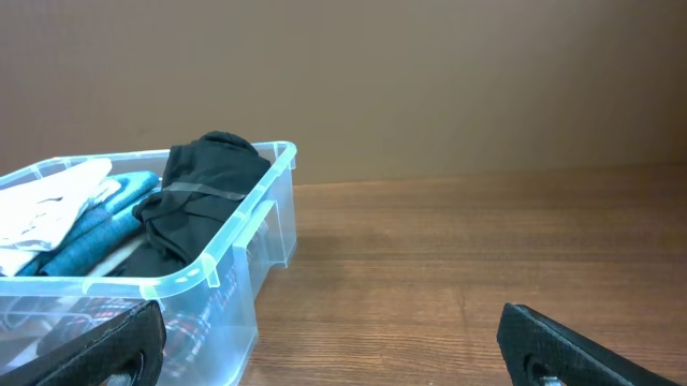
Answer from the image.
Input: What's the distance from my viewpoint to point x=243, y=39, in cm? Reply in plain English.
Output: From where the picture was taken, point x=243, y=39 is about 54.6 cm away.
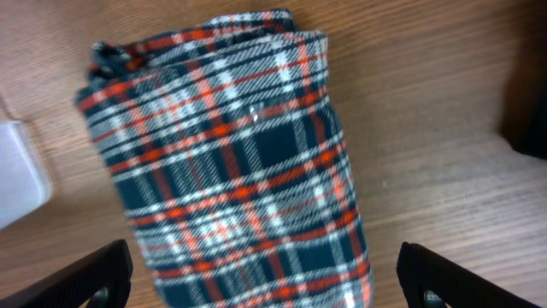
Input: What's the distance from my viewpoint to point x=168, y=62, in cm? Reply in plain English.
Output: From where the picture was taken, point x=168, y=62 is about 14.9 cm away.
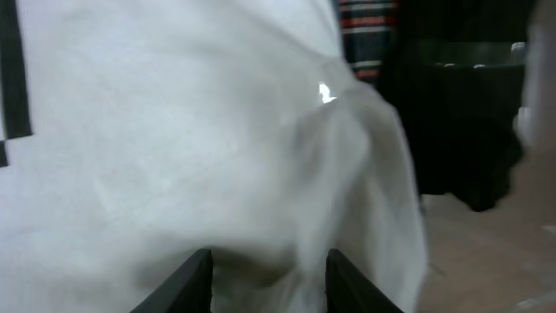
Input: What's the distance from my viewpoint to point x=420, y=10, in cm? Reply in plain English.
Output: From where the picture was taken, point x=420, y=10 is about 15.6 cm away.
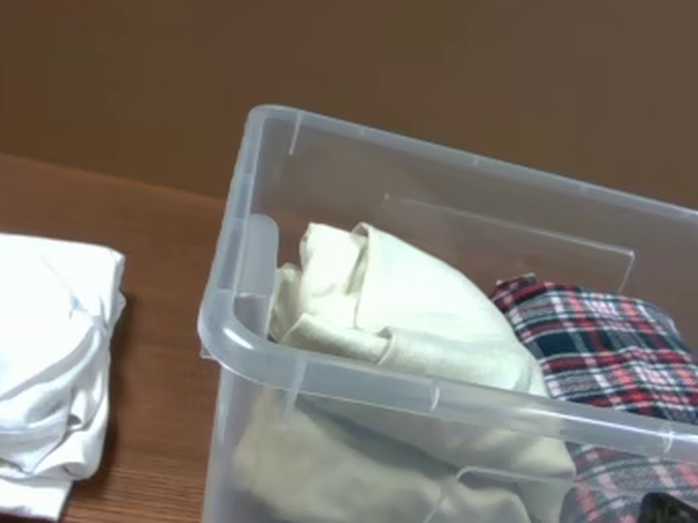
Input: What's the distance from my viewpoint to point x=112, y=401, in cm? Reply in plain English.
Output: From where the picture was taken, point x=112, y=401 is about 34.6 cm away.
